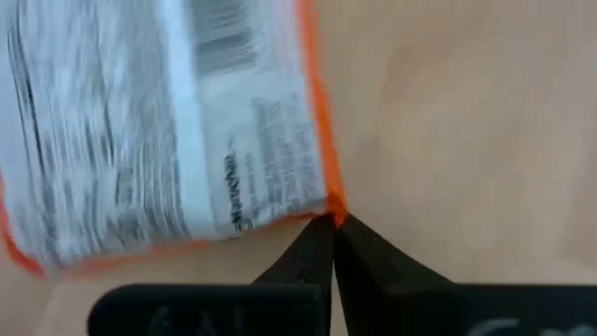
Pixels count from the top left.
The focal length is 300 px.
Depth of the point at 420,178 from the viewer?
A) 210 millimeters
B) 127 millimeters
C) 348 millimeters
B
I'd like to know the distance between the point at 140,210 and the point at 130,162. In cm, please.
1.6 centimeters.
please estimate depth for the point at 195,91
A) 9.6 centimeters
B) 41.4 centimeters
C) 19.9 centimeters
A
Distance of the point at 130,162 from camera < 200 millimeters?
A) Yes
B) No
A
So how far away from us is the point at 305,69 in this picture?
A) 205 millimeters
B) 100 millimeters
B
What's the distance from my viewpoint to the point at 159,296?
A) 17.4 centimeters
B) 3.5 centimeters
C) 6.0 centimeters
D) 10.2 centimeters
B
